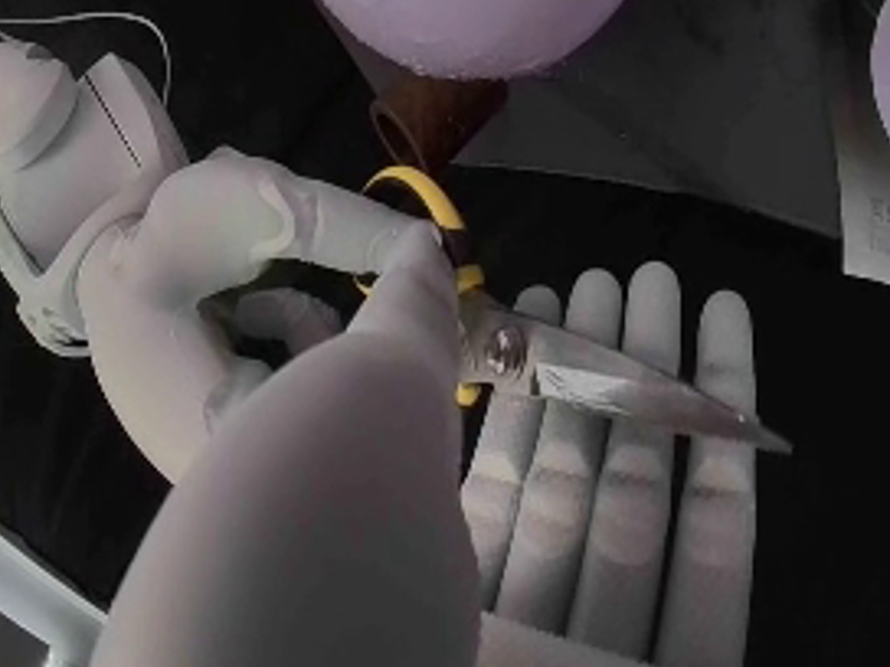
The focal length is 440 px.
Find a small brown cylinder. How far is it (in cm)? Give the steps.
Position in the image: (420, 119)
Edges: (407, 79), (467, 139)
Span in the image = √((467 − 407)² + (139 − 79)²) = 85 px
True span ≈ 6.7 cm
Depth = focal length × true span / span in the image = 440 × 6.7 / 85 = 34.7 cm
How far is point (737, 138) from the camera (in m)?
0.159
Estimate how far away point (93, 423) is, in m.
1.170
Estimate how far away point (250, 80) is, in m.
1.018
